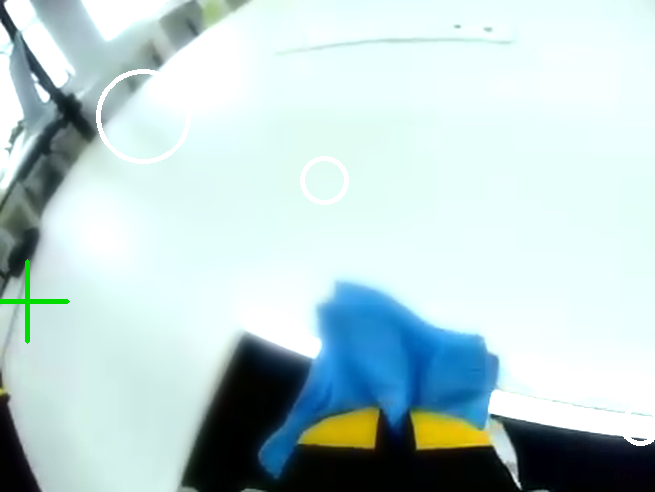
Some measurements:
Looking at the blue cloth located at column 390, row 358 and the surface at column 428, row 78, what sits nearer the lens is the blue cloth located at column 390, row 358.
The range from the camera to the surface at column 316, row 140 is 9.9in.
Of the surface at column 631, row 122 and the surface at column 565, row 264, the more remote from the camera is the surface at column 631, row 122.
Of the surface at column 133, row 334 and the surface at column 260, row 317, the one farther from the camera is the surface at column 133, row 334.
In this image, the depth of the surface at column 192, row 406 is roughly 6.6in.
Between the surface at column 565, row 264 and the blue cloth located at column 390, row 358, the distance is 4.0in.
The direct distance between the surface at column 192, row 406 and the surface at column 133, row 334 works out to 3.4in.
